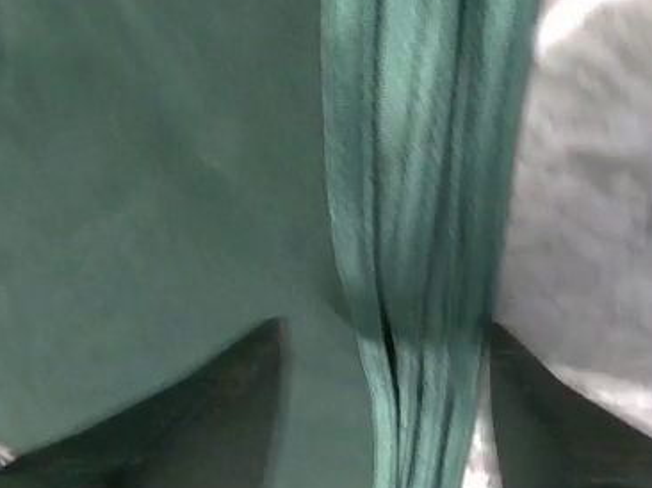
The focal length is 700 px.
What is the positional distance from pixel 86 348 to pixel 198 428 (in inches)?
5.72

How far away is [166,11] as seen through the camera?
13.6cm

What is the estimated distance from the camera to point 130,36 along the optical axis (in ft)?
0.469

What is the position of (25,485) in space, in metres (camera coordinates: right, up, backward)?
(-0.027, -0.022, -0.067)

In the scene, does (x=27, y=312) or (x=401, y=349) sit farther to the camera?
(x=27, y=312)

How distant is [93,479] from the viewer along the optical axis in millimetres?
70

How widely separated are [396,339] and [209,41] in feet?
0.243

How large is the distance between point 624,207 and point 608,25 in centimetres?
3.2

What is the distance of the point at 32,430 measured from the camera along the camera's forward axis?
276 mm

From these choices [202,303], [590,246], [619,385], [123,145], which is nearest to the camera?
[590,246]

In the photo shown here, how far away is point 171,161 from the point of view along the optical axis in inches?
6.29

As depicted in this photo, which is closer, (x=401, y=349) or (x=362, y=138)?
(x=362, y=138)

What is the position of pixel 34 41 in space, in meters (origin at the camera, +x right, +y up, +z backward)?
(-0.061, 0.043, -0.156)

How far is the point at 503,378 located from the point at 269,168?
65 millimetres

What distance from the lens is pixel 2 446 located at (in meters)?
0.298

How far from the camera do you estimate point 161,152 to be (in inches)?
6.30

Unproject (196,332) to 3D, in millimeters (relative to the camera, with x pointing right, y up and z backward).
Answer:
(-35, -24, -195)

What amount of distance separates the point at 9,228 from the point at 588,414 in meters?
0.169

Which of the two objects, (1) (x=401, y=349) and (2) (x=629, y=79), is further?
(1) (x=401, y=349)

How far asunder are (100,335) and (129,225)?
0.170 ft

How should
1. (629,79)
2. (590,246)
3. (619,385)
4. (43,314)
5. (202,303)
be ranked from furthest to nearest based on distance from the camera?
(43,314) > (202,303) > (619,385) > (590,246) > (629,79)

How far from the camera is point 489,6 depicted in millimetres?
101

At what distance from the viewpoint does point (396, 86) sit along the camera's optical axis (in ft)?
0.389
